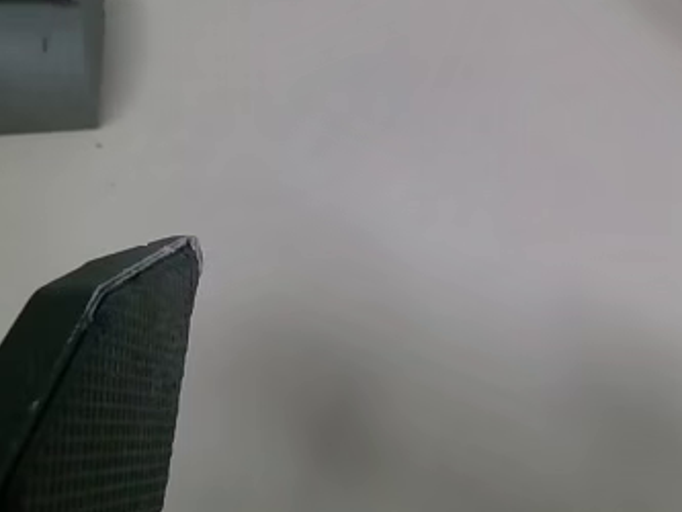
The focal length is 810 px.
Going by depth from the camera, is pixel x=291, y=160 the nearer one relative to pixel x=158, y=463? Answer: no
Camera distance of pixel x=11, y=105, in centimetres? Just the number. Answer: 21.6
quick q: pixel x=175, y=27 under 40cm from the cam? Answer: yes
